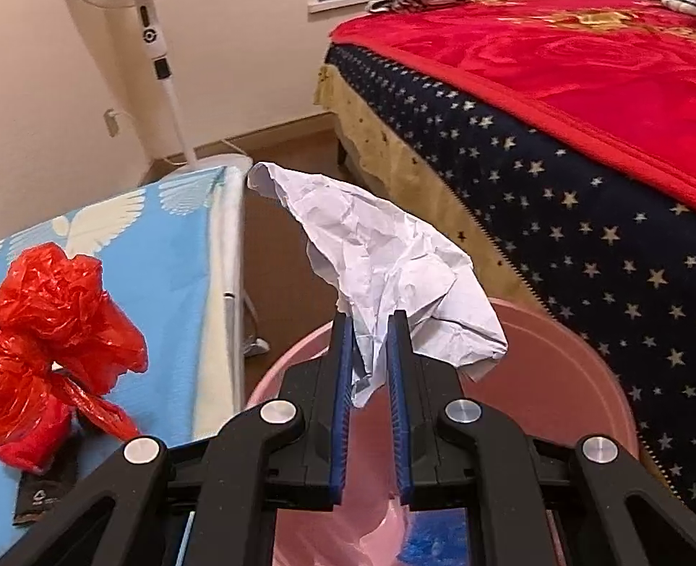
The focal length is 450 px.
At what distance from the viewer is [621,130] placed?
225mm

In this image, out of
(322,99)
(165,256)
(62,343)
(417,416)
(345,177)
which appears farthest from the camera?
(345,177)

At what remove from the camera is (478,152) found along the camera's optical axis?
1.140ft

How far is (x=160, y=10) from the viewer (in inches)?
48.62

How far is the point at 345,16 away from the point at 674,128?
5.030ft

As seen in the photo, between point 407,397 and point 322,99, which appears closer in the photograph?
point 407,397

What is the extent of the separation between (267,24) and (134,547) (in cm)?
165.7

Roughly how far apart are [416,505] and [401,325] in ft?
0.177

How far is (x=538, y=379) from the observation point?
311 millimetres

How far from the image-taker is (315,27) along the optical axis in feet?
4.693

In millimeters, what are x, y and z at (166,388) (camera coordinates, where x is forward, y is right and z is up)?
(298, -131, -79)

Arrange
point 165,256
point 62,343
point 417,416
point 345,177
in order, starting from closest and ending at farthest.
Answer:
1. point 417,416
2. point 62,343
3. point 165,256
4. point 345,177

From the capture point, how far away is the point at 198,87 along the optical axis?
4.742ft

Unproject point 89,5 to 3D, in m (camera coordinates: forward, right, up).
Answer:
(1.086, -0.890, 0.885)

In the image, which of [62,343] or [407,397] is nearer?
[407,397]

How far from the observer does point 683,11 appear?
62.3 centimetres

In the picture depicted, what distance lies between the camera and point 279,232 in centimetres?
115.8

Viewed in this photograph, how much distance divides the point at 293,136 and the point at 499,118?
142.3 cm

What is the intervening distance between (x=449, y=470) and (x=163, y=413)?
260mm

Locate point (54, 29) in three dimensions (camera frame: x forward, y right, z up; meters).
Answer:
(0.861, -0.813, 0.642)

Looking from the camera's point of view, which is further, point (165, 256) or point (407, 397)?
point (165, 256)

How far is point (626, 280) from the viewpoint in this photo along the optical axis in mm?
212

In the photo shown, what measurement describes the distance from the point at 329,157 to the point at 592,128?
1274mm
